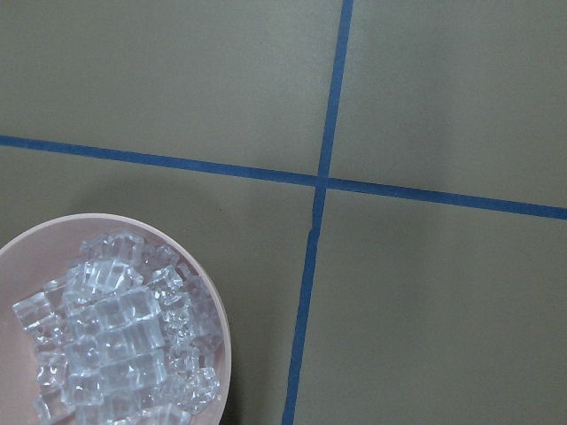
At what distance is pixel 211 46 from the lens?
1.306ft

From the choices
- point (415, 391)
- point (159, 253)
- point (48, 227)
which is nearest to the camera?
point (48, 227)

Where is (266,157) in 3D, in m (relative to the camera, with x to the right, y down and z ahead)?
(-0.017, -0.051, 0.383)

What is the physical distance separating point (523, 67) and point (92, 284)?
16.42 inches

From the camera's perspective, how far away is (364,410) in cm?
35.6

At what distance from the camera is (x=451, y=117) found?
14.71 inches

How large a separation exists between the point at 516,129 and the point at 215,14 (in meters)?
0.302

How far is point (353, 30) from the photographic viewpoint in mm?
389

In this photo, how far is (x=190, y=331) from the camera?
1.049ft

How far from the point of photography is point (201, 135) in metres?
0.390

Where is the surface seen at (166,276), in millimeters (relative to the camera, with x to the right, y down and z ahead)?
(-92, 51, 318)

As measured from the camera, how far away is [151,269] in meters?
0.329

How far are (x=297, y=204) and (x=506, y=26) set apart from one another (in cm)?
25.5

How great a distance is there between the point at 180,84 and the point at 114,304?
0.698ft

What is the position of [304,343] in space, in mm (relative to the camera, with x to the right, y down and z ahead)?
(18, 118, 365)

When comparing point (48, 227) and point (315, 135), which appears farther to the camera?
point (315, 135)

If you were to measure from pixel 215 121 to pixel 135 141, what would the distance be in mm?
80

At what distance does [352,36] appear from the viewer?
0.388 meters

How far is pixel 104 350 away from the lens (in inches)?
12.53

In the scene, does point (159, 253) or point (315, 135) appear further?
point (315, 135)

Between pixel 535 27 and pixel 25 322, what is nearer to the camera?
pixel 25 322

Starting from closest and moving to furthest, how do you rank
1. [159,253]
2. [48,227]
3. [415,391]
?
[48,227] → [159,253] → [415,391]

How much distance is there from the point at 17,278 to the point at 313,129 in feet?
0.904
